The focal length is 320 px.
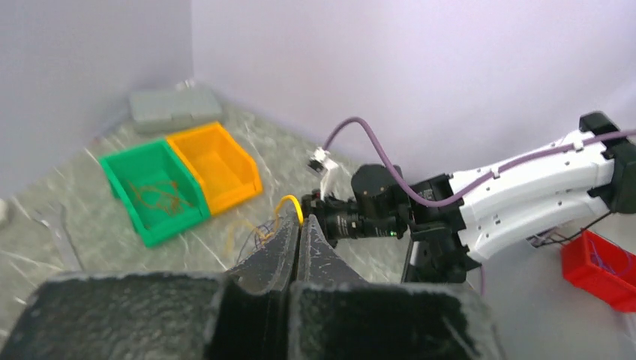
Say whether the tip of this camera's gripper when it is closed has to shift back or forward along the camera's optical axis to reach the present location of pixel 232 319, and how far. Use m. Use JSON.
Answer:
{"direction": "back", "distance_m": 0.110}

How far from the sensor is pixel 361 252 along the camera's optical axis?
26.25 inches

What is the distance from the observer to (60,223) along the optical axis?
1.809 ft

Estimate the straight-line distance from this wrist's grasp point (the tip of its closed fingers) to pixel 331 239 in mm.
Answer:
359

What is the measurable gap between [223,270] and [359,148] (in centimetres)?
47.5

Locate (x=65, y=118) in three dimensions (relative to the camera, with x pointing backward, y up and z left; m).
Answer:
(-0.611, 0.122, 0.480)

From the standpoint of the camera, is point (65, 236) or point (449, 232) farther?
point (65, 236)

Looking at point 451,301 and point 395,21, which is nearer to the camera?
point 451,301

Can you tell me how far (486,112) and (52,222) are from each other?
856 millimetres

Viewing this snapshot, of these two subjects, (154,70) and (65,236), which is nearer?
(65,236)

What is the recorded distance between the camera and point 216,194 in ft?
2.212

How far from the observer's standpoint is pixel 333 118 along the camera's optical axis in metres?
0.839

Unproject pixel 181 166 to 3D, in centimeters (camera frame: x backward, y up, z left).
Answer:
(-60.3, 2.8, 25.4)

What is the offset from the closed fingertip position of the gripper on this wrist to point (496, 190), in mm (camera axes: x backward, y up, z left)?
(-278, 7, -244)

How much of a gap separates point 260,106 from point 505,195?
2.183 ft

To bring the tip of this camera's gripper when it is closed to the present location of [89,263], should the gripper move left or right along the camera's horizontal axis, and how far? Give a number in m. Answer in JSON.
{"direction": "left", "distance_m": 0.366}

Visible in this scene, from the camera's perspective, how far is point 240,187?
0.642 m

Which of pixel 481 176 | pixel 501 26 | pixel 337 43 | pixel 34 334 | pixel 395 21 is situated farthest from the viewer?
pixel 337 43

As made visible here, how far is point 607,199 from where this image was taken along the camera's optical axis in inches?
16.44

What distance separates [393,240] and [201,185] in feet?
1.359

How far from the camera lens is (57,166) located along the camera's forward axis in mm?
628

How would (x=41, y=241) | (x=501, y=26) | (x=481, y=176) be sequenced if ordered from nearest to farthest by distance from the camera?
(x=481, y=176)
(x=41, y=241)
(x=501, y=26)

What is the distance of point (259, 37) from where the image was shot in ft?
2.526

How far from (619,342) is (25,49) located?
1227 mm

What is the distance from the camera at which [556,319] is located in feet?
2.205

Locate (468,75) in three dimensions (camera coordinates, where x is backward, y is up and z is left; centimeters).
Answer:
(-65.4, 21.7, -30.7)

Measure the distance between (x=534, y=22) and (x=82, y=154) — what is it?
35.40 inches
